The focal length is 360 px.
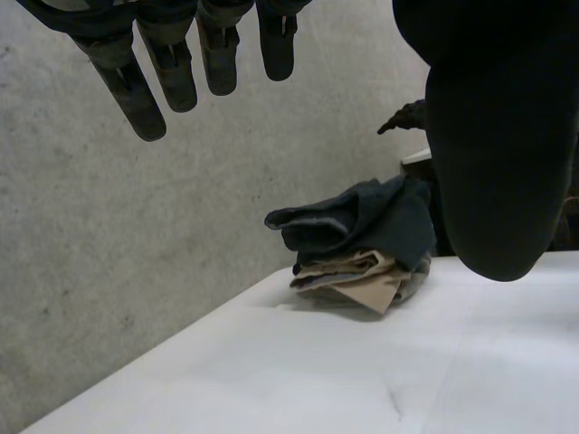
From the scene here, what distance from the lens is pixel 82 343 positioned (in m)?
0.606

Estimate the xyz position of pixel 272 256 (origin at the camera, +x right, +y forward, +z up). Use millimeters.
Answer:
(-49, 983, -100)

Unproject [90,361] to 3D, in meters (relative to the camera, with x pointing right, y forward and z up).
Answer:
(-0.347, 0.612, -0.246)

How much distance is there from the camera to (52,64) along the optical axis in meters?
0.620

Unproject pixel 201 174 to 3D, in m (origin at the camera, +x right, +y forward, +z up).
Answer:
(-0.209, 0.832, 0.106)

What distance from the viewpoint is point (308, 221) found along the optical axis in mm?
585

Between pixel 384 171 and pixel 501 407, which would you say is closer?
pixel 501 407

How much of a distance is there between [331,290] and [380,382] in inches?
9.33

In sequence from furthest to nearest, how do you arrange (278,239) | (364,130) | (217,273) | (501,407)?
1. (364,130)
2. (278,239)
3. (217,273)
4. (501,407)

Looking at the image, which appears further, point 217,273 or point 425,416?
point 217,273

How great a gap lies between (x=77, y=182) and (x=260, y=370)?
0.457 m

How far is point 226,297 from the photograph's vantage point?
0.846 meters

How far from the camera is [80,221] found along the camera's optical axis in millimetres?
626

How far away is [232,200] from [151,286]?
294mm

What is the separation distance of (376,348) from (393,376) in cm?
6.4

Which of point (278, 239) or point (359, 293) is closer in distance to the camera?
point (359, 293)

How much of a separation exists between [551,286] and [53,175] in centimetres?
79.4

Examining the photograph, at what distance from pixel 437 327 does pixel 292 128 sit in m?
0.797

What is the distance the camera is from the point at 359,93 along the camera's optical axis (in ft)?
4.858

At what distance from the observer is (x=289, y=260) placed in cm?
103.3

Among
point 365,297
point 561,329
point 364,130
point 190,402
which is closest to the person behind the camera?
point 561,329

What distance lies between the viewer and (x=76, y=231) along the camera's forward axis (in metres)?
0.618

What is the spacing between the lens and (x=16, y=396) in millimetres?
532
